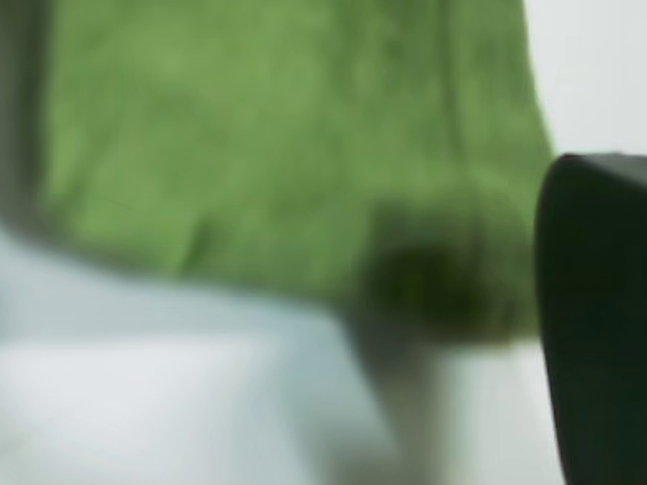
Query: Camera-to-pixel (51, 477) range (m)? Digits only.
Result: 0.153
Query: What distance separates pixel (84, 351) from the camera (m)? Digits only.
Result: 0.162
Query: From where the camera is, is pixel (174, 423) the more distant one compared to pixel (633, 386)? (yes/no)
Result: yes
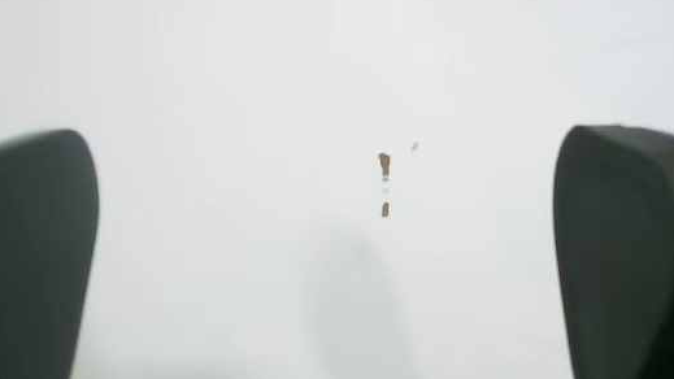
Query: Camera-to-pixel (638, 221) range (m)? Digits only.
Result: 0.078
Query: What distance separates pixel (199, 326) from the camera (m)? Digits only.
Result: 0.238
Query: From where the camera is, is pixel (542, 352) the more distant one compared to pixel (383, 177)? (yes/no)
Result: no
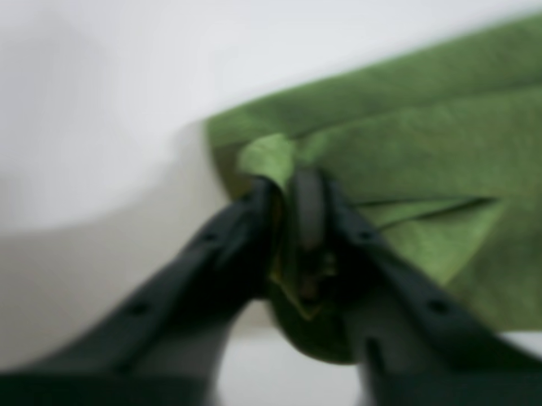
Query: Camera-to-pixel (80, 115) range (m)? Digits only.
Result: 0.159
Query: What distance separates pixel (158, 161) from the camera (m)? Digits only.
Result: 0.152
Query: From where the camera is, is pixel (4, 299) the more distant one compared to pixel (480, 111)? (yes/no)
Result: yes
